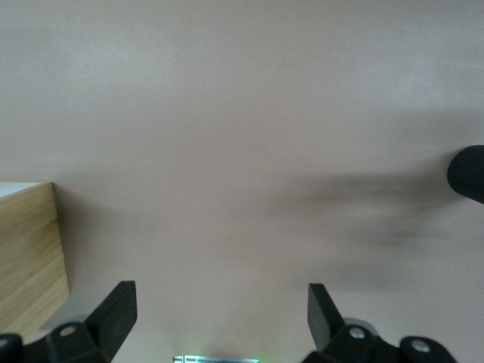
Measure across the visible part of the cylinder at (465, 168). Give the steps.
True size: about 8.8 cm
Opposite edges: (465, 148), (465, 197)
Apparent size = 197 - 148 = 49 px
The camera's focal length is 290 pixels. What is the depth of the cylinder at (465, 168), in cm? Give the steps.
Distance from the camera = focal length * true size / apparent size = 290 * 8.8 / 49 = 52.1 cm
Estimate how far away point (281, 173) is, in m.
0.557
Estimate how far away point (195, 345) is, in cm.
66.4
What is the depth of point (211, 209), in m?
0.579
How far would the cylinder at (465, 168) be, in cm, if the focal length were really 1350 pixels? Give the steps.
Distance from the camera = focal length * true size / apparent size = 1350 * 8.8 / 49 = 242.4 cm
